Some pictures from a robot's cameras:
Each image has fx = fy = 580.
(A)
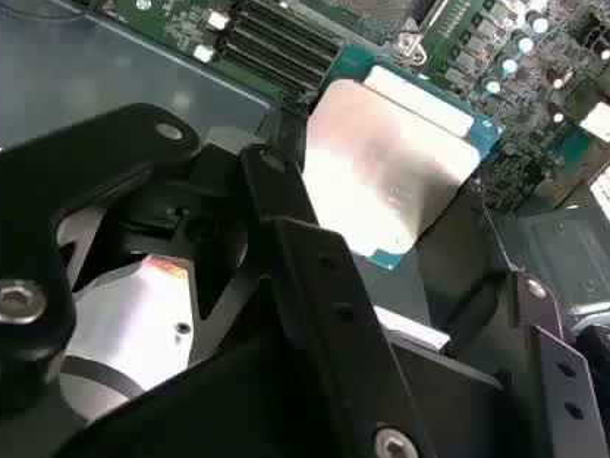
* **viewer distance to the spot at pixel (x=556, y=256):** 295 mm.
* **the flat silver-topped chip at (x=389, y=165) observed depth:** 145 mm.
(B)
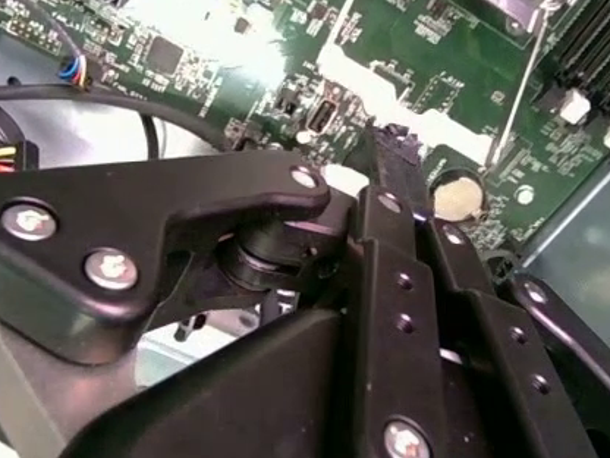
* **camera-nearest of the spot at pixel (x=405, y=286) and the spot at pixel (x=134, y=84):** The spot at pixel (x=405, y=286).
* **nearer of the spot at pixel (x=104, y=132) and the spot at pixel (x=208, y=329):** The spot at pixel (x=208, y=329).
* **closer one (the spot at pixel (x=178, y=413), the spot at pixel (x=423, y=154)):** The spot at pixel (x=178, y=413).
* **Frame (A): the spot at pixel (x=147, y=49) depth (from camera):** 319 mm.
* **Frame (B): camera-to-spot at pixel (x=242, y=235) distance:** 110 mm.
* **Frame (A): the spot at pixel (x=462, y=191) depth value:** 151 mm.
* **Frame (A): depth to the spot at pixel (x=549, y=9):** 299 mm.
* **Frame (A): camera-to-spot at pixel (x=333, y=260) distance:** 89 mm.
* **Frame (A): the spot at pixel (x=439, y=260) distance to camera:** 143 mm.
